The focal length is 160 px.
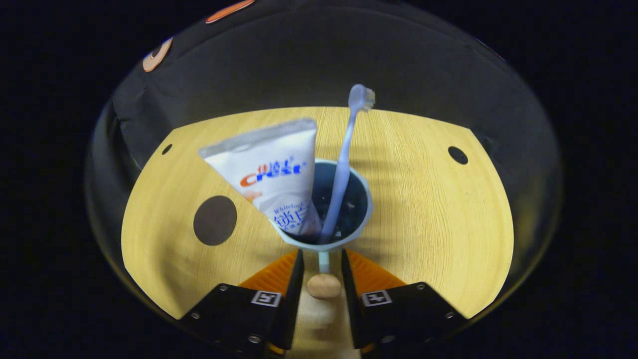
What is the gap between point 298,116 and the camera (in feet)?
1.091

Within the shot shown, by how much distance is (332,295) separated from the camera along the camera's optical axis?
82mm

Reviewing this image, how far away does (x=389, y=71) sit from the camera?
0.203 metres

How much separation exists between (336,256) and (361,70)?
344 mm

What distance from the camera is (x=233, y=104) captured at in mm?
330

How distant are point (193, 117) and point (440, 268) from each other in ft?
2.444

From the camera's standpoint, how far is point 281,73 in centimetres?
24.2

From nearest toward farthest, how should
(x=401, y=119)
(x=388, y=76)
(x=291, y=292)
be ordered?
(x=291, y=292)
(x=388, y=76)
(x=401, y=119)

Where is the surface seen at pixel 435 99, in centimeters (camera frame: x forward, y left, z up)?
(22.8, -24.9, 20.5)

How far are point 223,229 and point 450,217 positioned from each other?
0.339 m

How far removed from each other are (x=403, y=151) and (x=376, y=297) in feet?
0.859

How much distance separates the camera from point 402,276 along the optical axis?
0.469ft

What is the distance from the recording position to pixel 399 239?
17.1cm

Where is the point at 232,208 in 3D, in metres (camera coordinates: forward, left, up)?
(0.216, 0.134, -0.043)

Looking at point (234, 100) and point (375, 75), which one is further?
point (234, 100)

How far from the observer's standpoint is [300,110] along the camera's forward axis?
0.341 metres

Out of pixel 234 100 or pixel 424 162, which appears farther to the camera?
pixel 234 100

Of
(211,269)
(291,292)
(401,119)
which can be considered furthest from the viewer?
(401,119)

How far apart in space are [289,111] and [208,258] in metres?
0.380

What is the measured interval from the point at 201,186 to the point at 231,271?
0.191 meters

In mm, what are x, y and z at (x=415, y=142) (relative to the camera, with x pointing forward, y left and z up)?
(262, -186, 91)

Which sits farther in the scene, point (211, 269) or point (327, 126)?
point (327, 126)

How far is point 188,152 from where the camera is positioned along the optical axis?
31.4 centimetres
